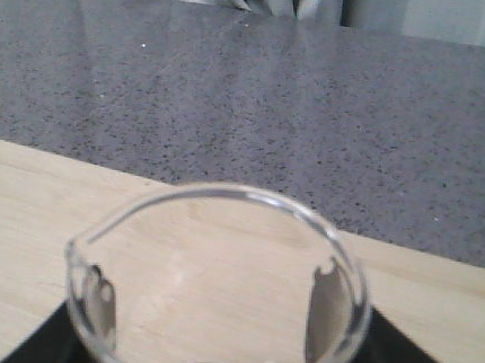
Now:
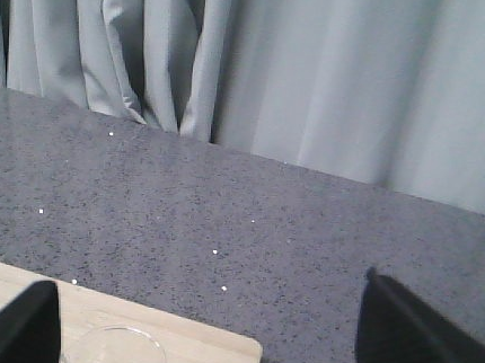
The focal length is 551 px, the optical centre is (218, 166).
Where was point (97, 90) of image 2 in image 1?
out of view
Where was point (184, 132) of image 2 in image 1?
[303, 15]
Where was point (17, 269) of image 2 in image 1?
[49, 155]
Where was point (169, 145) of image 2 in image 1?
[284, 29]
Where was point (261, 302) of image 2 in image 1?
[474, 215]
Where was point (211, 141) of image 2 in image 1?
[343, 24]
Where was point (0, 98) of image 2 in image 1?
out of view
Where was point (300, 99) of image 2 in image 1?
out of view
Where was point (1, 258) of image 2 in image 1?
[36, 150]
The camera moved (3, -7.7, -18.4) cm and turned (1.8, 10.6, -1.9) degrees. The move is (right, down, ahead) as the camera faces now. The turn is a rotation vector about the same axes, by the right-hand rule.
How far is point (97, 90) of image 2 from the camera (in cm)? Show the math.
In image 1: out of view, so can't triangulate
Depth ≈ 71.5 cm
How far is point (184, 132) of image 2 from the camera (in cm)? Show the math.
In image 1: (303, 15)
Lens distortion: small
Without the rotation = (303, 15) rotated by (-1.8, -10.6, 1.9) degrees = (205, 36)
Shift in y = 36 - 132 = -96 px
Pixels from centre = 36 - 166 = -130 px
Depth = (focal length * move down - pixels from centre * move ahead) / shift = (551 * (-7.7) - (-130) * (-18.4)) / (-96) = (-4242.7 - 2392) / (-96) = -6634.7 / (-96) = 69.1 cm
